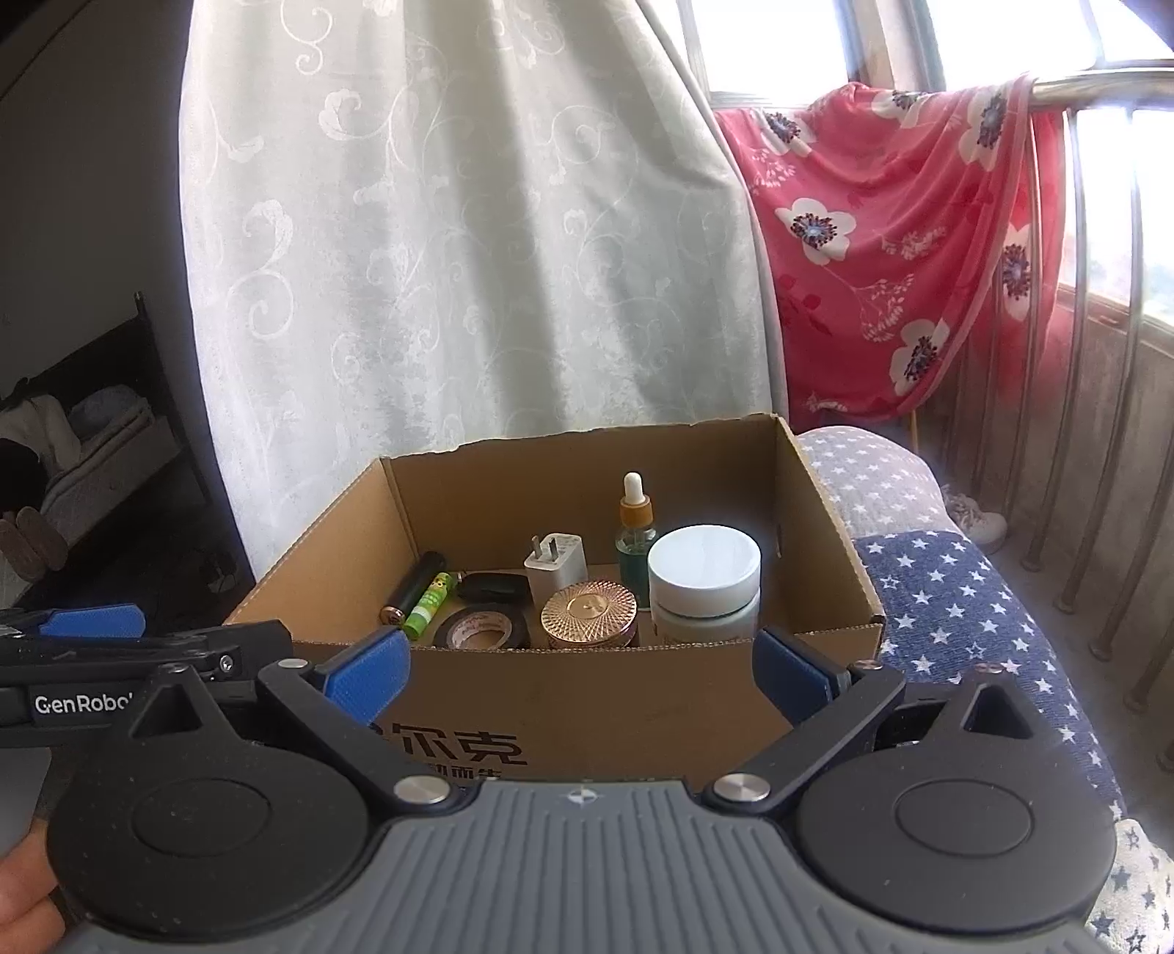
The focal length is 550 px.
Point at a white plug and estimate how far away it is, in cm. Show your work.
Position in the image: (555, 561)
Opposite edges: (526, 575), (585, 559)
Span in the image = √((585 − 526)² + (575 − 559)²) = 61 px
Actual span ≈ 4.3 cm
Depth = focal length × actual span ÷ span in the image = 550 × 4.3 ÷ 61 = 38.8 cm
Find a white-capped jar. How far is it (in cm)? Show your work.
Position in the image: (704, 579)
Opposite edges: (649, 583), (761, 583)
Span in the image = 761 − 649 = 112 px
Actual span ≈ 4.9 cm
Depth = focal length × actual span ÷ span in the image = 550 × 4.9 ÷ 112 = 24.1 cm
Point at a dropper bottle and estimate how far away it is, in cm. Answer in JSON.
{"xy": [636, 535], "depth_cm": 35.3}
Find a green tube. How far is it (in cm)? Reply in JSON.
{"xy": [428, 602], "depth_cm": 39.8}
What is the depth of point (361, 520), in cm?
37.8
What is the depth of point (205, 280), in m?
0.348
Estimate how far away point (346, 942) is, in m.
0.032
